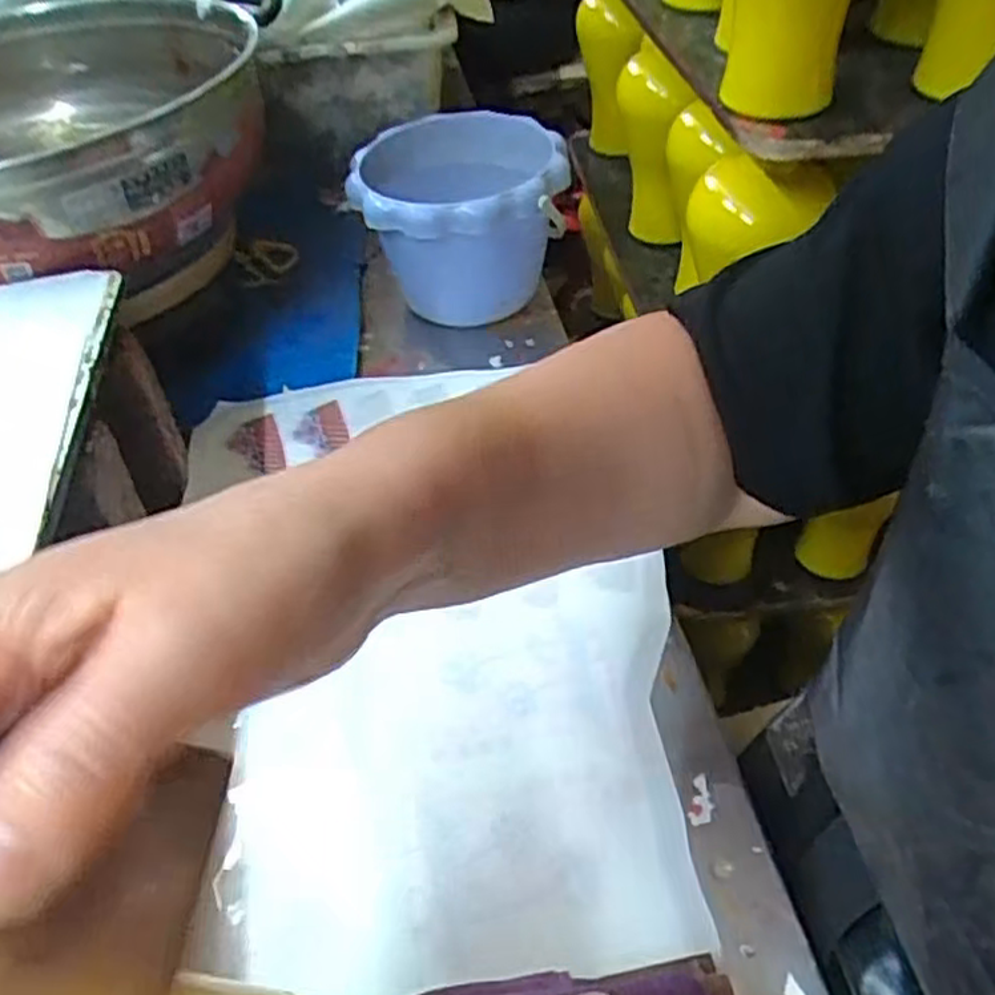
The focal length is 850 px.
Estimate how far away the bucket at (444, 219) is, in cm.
65.5
